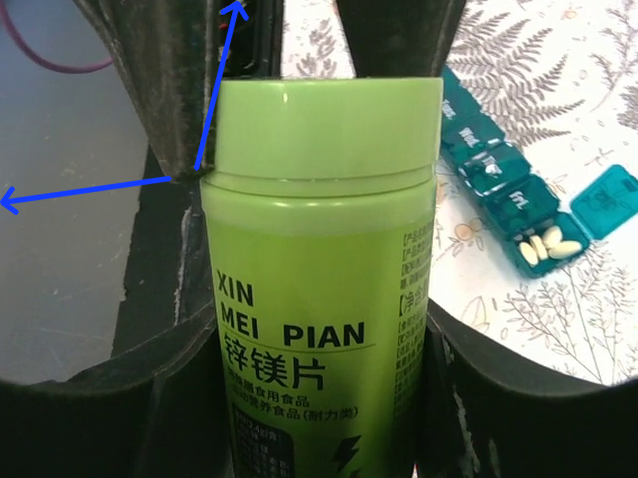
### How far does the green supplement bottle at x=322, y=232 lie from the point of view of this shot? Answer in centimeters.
7.3 cm

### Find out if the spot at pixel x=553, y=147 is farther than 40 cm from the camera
no

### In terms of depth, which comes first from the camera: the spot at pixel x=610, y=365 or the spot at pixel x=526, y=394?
the spot at pixel x=526, y=394

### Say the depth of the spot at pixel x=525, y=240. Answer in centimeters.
27.0 cm

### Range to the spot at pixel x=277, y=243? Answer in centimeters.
7.4 cm

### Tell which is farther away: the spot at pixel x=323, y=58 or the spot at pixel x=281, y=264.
the spot at pixel x=323, y=58

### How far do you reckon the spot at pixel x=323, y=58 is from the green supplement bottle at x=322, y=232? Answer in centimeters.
35.6 cm

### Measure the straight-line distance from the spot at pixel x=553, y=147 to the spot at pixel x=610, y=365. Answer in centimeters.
14.6 cm

